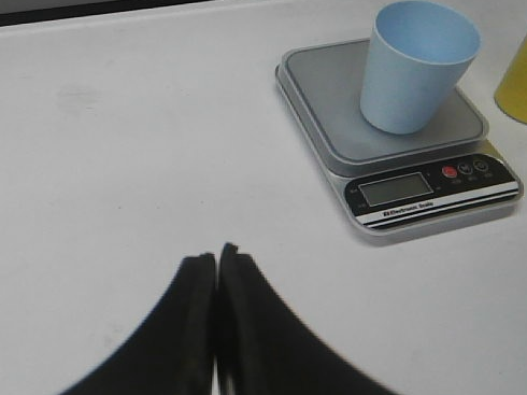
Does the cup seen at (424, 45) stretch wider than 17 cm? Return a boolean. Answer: False
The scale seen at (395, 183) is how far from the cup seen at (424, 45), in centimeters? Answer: 11.1 cm.
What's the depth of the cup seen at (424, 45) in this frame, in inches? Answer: 16.5 in.
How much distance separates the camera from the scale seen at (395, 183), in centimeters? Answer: 41.9 cm.
